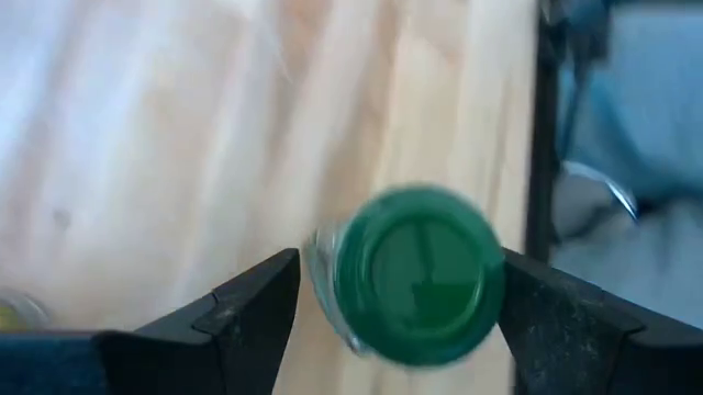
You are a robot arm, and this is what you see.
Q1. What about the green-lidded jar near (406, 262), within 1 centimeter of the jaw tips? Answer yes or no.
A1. No

